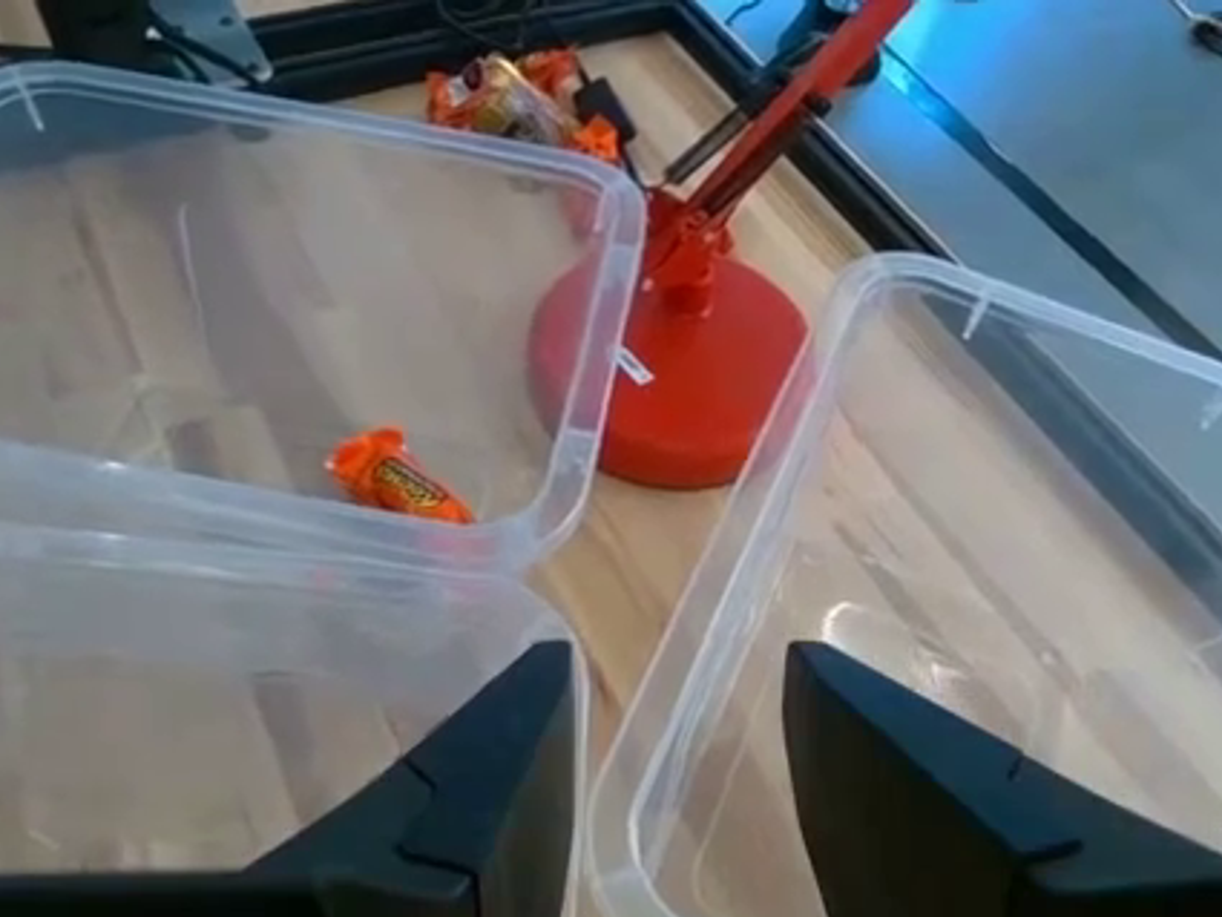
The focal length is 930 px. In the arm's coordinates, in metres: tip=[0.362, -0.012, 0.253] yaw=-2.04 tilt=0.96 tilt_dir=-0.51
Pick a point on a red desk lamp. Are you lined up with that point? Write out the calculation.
Red desk lamp: at (717, 326)
Spot straight below the gripper: (618, 900)
Offset right in the image ~ 0.060 m
Offset up in the image ~ 0.302 m
Image right, in the arm's axes = (cos(yaw), sin(yaw)) = (cos(-2.04), sin(-2.04)) = (-0.452, -0.892)
Image up, in the arm's axes = (-sin(yaw), cos(yaw)) = (0.892, -0.452)
Move = offset right * image right + offset up * image up = 0.060 * (-0.452, -0.892) + 0.302 * (0.892, -0.452) = (0.242, -0.190) m
New position = tip + move = (0.362, -0.012) + (0.242, -0.190) = (0.604, -0.202) m
Length of the move = sqrt(0.242**2 + (-0.190)**2) = 0.308 m
Lined up (within 0.02 m)? 0.308 >= 0.02, so no
